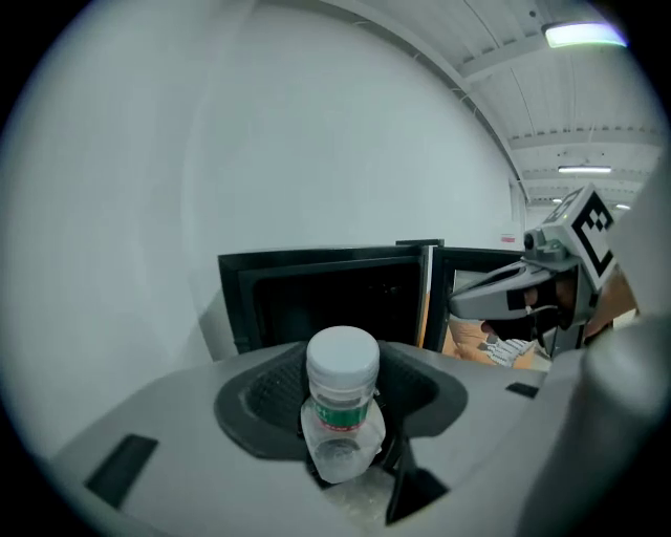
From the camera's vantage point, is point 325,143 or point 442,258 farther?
point 325,143

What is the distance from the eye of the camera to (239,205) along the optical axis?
1.428ft

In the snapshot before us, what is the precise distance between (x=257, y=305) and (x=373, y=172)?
690mm

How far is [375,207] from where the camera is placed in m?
0.655

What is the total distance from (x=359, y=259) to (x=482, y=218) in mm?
1813

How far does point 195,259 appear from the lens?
392 millimetres

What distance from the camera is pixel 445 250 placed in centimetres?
26.2

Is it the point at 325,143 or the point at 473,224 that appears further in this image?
the point at 473,224

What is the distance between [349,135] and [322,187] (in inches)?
11.04

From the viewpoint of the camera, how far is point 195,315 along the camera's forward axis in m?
0.363

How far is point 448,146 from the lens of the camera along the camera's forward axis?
87.4cm

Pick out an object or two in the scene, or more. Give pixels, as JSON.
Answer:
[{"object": "bottle", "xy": [341, 404]}, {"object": "open black fridge", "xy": [315, 294]}]

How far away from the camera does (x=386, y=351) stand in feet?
0.260

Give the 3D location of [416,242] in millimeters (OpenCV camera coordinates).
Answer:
(165, -47, 308)

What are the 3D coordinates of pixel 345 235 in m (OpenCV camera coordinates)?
(0.031, -0.116, 0.611)

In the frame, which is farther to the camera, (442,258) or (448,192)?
(448,192)

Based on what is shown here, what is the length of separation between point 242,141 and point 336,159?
344mm

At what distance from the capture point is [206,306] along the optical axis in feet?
1.392
